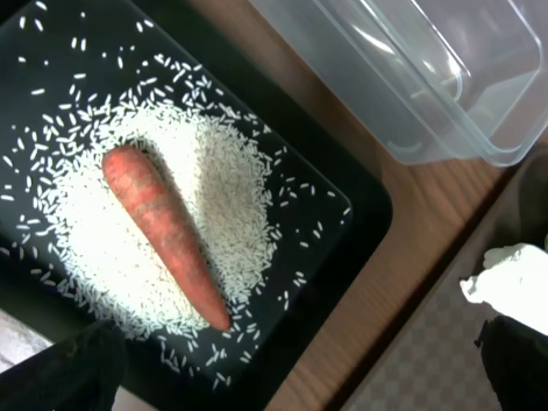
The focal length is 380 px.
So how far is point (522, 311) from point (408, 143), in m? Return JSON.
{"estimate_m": 0.160}
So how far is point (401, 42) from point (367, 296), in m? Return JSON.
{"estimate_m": 0.181}
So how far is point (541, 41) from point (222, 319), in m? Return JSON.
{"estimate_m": 0.290}
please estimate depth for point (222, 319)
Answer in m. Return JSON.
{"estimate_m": 0.242}
